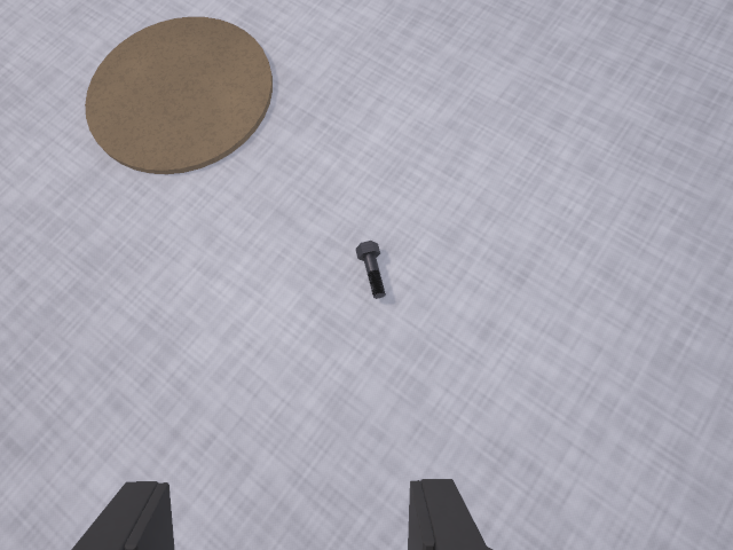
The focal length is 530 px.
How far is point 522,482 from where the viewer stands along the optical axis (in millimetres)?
211

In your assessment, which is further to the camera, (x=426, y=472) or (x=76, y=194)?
(x=76, y=194)

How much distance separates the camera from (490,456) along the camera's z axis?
0.707 ft

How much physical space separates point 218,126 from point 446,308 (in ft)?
0.493

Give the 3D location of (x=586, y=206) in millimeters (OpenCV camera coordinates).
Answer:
(103, -32, 253)

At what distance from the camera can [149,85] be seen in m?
0.289

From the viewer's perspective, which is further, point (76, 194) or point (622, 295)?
point (76, 194)

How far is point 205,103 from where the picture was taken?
0.282 m

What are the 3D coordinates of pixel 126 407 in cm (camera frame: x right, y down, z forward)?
(-10.4, 5.8, 23.0)

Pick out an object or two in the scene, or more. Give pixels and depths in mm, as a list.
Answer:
- coaster (179, 95): 285 mm
- bolt (371, 266): 240 mm

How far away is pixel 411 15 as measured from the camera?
30.2 cm

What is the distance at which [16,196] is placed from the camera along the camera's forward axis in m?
0.272

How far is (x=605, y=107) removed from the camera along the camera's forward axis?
0.273 m

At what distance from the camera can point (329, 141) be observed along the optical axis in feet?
0.899

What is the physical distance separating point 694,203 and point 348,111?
17.2 centimetres

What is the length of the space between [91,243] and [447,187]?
0.177 m

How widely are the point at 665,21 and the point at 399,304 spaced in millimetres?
214
